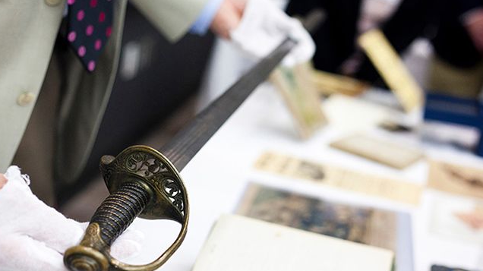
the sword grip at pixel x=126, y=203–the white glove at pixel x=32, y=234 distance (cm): 9.8
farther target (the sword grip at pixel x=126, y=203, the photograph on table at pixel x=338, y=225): photograph on table
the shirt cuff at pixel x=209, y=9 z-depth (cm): 164.6
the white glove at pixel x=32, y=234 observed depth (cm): 99.1
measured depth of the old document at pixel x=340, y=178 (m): 1.695
